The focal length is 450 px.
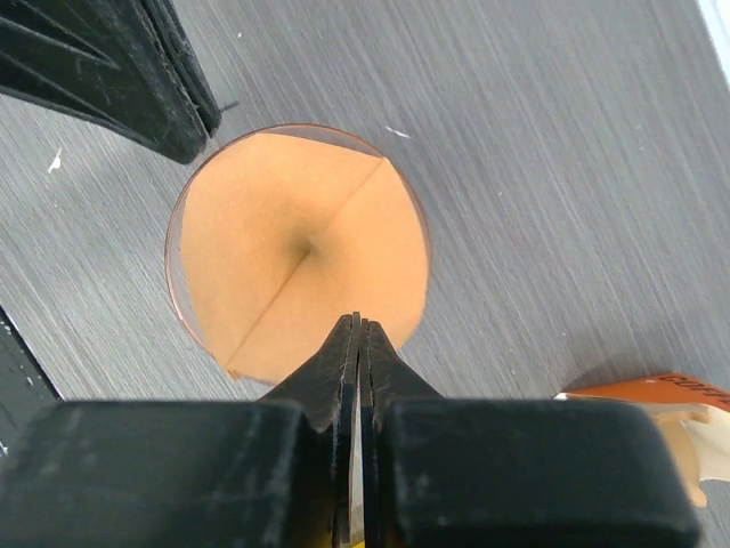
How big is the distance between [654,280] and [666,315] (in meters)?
0.041

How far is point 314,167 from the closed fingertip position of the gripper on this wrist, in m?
0.083

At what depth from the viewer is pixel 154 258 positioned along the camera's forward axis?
15.16 inches

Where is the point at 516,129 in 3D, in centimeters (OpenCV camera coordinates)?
(14.0, -13.5, 41.8)

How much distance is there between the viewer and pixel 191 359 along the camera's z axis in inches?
15.62

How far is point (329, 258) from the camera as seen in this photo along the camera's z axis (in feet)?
0.797

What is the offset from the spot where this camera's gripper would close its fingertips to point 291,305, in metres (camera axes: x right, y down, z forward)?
(-0.035, -0.002, 0.072)

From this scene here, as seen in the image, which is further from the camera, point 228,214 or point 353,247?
point 353,247

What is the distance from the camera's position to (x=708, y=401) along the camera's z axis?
0.369 meters

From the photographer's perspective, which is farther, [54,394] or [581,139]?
[581,139]

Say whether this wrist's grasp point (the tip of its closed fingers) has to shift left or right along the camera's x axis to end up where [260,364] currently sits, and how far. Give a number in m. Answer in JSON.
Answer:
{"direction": "left", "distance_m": 0.043}

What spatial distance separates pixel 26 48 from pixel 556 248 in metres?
0.421

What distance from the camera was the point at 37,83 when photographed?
129 millimetres

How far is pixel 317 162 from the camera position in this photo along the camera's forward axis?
0.195 metres

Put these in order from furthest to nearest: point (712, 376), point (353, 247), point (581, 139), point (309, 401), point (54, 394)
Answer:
point (712, 376) > point (581, 139) > point (54, 394) > point (353, 247) > point (309, 401)

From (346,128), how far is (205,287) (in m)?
0.252

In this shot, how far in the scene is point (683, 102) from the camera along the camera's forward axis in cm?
43.9

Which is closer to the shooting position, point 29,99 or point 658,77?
point 29,99

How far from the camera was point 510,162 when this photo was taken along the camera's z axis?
16.56 inches

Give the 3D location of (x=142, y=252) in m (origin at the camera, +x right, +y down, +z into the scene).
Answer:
(-0.194, -0.018, 0.383)

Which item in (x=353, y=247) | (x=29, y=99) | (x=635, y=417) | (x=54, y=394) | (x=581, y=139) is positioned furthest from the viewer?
(x=581, y=139)

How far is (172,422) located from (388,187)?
0.553ft

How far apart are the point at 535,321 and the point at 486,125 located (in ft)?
0.638

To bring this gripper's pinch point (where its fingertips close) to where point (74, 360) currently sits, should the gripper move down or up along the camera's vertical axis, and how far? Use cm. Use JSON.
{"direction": "down", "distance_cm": 5.7}

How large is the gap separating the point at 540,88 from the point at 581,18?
77 millimetres

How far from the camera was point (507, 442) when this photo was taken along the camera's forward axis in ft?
0.107

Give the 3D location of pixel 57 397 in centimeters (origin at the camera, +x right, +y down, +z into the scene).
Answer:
(-26.9, 10.8, 38.5)
